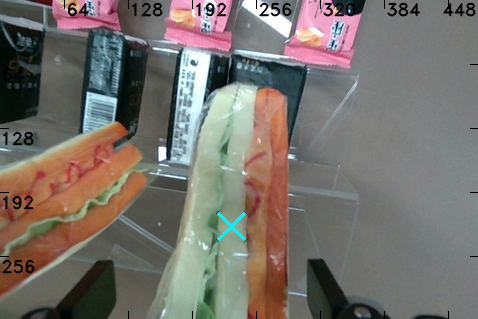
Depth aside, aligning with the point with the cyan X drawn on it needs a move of 0.8 cm to the right and 2.1 cm up.
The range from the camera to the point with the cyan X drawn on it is 14.4 cm.
